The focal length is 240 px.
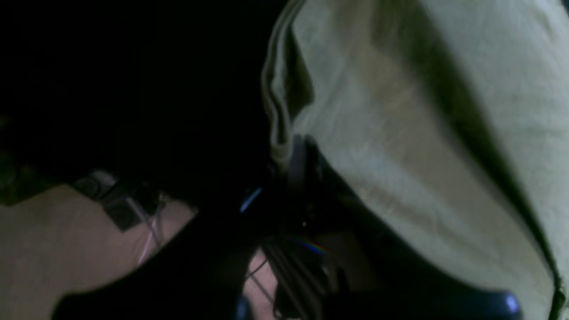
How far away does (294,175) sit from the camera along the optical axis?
98mm

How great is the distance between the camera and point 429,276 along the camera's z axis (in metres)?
0.052

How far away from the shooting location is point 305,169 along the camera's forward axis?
9.9 cm
